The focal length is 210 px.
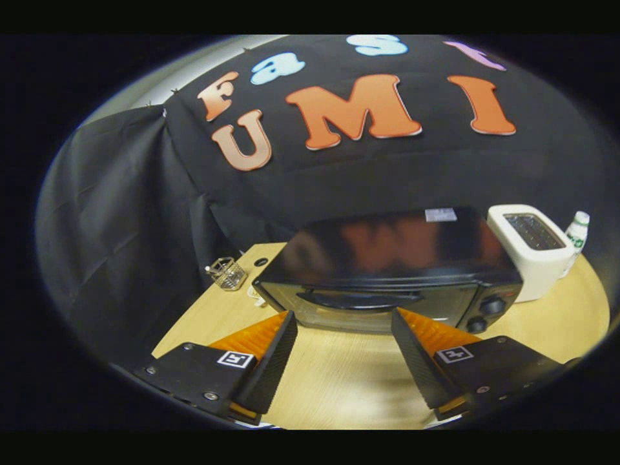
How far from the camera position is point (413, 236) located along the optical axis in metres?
0.301

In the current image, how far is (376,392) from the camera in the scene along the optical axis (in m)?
0.244

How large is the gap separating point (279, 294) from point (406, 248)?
0.708 feet

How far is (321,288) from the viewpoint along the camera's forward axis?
0.271 metres

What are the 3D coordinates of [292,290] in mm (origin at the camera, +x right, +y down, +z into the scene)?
(-27, 98, 305)

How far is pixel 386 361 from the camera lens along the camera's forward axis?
29.2 centimetres

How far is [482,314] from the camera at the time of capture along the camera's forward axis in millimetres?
186

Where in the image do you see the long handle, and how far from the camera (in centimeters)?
(361, 298), 24.4 centimeters

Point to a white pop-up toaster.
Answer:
(533, 249)

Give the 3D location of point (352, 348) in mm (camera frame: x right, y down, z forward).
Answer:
(75, 257, 346)

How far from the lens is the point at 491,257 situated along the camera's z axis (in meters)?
0.191

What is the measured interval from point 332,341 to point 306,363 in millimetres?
79

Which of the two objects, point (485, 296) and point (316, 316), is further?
point (316, 316)

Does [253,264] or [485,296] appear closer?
[485,296]

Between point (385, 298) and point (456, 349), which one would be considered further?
point (385, 298)

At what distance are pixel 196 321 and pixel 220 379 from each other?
748mm

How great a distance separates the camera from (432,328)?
97 millimetres

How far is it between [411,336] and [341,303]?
6.27 inches

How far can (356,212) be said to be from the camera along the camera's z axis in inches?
27.60

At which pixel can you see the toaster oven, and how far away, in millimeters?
(389, 270), 252 millimeters

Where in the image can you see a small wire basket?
(227, 272)

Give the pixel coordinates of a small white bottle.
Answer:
(577, 234)
